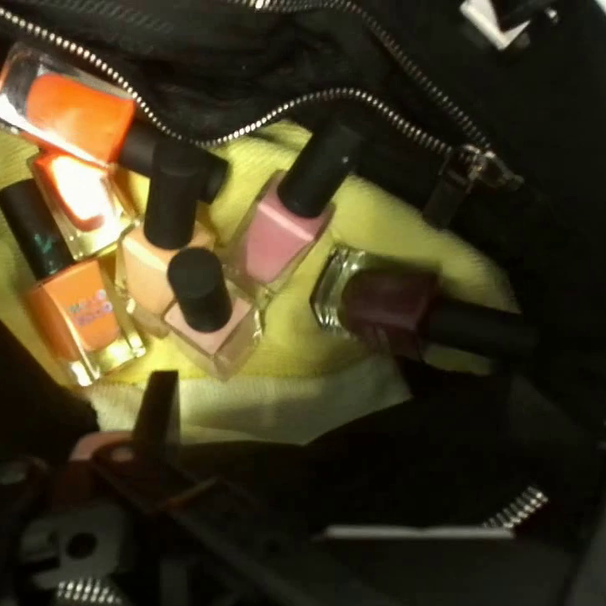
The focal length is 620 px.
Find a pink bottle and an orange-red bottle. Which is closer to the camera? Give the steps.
Pink bottle: pixel (289, 215), depth ≈ 20.9 cm
Orange-red bottle: pixel (90, 335), depth ≈ 24.1 cm
Compare the depths: 20.9 < 24.1
Answer: pink bottle
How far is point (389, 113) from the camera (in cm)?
19.2
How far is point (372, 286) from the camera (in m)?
0.231
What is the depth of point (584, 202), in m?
0.166
